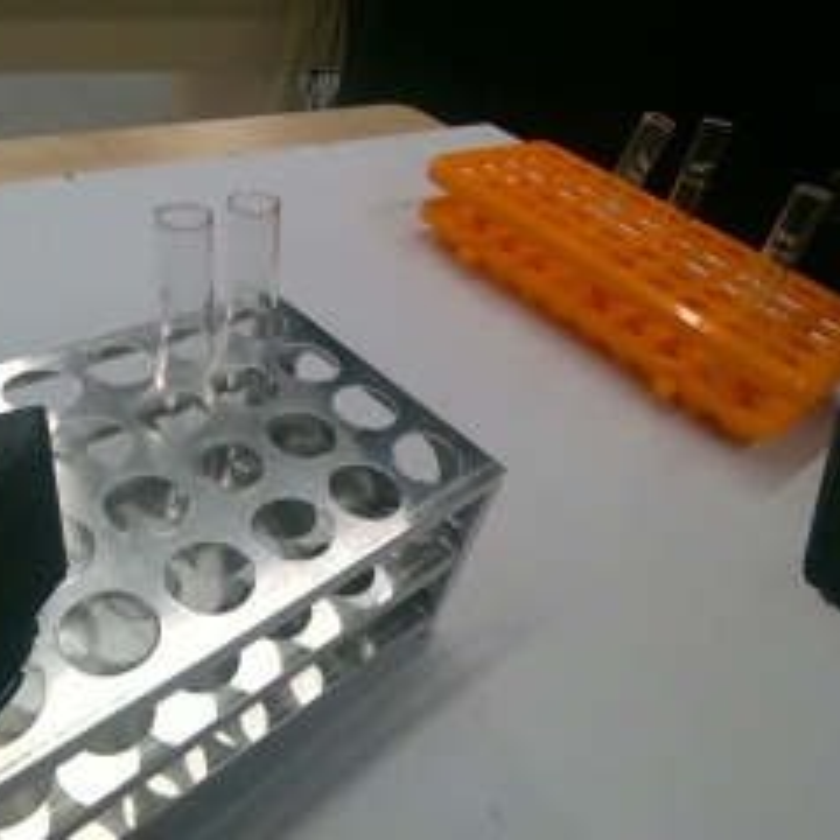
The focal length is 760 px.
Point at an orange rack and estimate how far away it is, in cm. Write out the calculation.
Position in the image: (628, 271)
Edges: (431, 170), (829, 391)
Size in pixels = sqrt((829 - 431)^2 + (391 - 170)^2) = 455 px
Actual size ≈ 23.8 cm
Distance = focal length * actual size / size in pixels = 760 * 23.8 / 455 = 39.8 cm
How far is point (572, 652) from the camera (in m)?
0.256
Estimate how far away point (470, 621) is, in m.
0.257
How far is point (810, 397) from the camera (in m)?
0.335
